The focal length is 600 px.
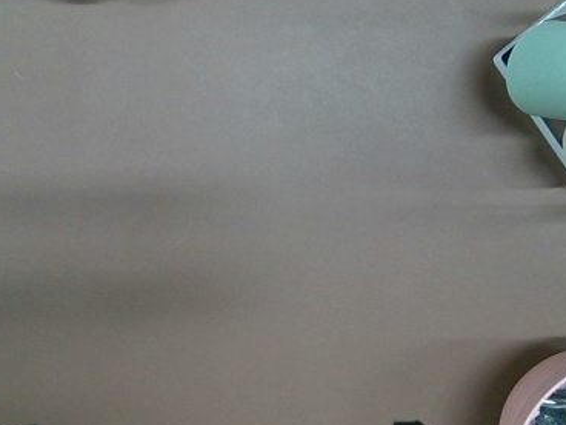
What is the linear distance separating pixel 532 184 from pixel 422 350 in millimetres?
194

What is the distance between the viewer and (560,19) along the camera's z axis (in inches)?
22.06

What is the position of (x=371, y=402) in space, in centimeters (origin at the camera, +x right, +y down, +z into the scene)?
(8.8, 18.9, 59.4)

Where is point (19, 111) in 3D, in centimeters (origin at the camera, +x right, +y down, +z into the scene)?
(-23.5, -9.0, 52.0)

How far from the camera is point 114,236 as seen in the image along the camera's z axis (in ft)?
1.786

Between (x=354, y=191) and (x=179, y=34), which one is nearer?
(x=179, y=34)

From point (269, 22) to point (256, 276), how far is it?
0.233 meters

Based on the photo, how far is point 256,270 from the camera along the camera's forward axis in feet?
1.848

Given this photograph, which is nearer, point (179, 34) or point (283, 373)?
point (179, 34)

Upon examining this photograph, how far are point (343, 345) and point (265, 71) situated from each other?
271mm

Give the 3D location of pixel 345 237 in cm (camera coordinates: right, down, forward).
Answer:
(5.9, 2.4, 56.9)

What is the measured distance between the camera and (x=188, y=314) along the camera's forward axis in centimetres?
56.2

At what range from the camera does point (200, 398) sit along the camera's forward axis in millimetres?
574

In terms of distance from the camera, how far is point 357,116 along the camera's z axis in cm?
55.4

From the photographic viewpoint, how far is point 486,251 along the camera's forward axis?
0.586 metres

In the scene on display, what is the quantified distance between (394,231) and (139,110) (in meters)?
0.263

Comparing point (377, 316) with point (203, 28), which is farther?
point (377, 316)

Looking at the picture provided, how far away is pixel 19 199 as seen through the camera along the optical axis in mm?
531

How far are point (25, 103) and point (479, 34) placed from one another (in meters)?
0.417

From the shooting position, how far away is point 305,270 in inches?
22.38

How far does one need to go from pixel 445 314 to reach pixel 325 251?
137 mm
